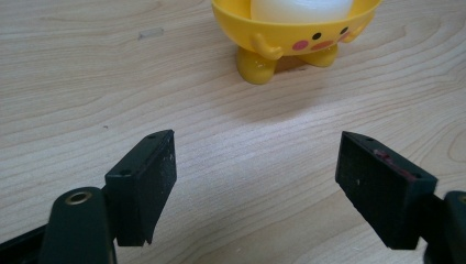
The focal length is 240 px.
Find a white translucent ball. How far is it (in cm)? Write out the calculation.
Position in the image: (277, 11)
Opposite edges: (251, 11), (348, 11)
Span in the image = 348 − 251 = 97 px
True span ≈ 6.1 cm
Depth = focal length × true span ÷ span in the image = 240 × 6.1 ÷ 97 = 15.1 cm
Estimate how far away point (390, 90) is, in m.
0.195
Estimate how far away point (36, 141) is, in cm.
14.4
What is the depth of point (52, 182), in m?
0.133
